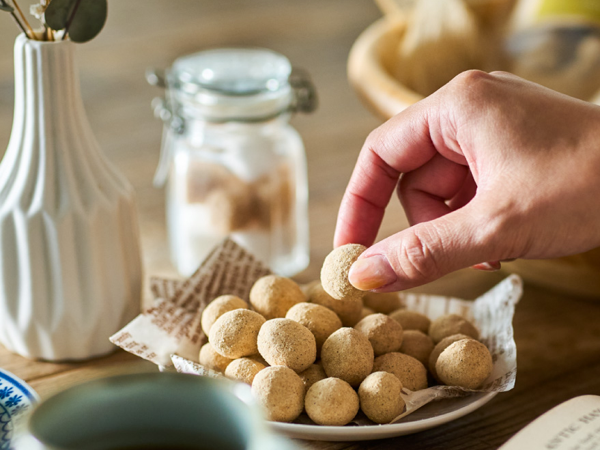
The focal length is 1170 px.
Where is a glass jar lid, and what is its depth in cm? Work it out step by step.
Position in the image: (235, 85)
Edges: (166, 82), (312, 88)
Apparent size = sqrt((312 - 166)^2 + (88 - 82)^2) = 146 px
Actual size ≈ 6.9 cm
Distance = focal length * actual size / apparent size = 1170 * 6.9 / 146 = 55.3 cm
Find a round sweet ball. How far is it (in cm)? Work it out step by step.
Position in the image: (287, 344)
Edges: (260, 330), (315, 358)
Apparent size = sqrt((315 - 260)^2 + (358 - 330)^2) = 62 px
Actual size ≈ 2.3 cm
Distance = focal length * actual size / apparent size = 1170 * 2.3 / 62 = 43.4 cm
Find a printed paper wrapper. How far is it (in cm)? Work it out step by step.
Position in the image: (240, 273)
Edges: (114, 334), (513, 341)
Apparent size = sqrt((513 - 114)^2 + (341 - 334)^2) = 399 px
Actual size ≈ 16.3 cm
Distance = focal length * actual size / apparent size = 1170 * 16.3 / 399 = 47.8 cm
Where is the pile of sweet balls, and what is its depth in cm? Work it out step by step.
Position in the image: (336, 346)
Edges: (205, 334), (490, 360)
Apparent size = sqrt((490 - 205)^2 + (360 - 334)^2) = 286 px
Actual size ≈ 10.9 cm
Distance = focal length * actual size / apparent size = 1170 * 10.9 / 286 = 44.6 cm
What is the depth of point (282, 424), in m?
0.407
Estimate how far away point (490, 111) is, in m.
0.434
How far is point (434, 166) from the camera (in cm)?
50.8
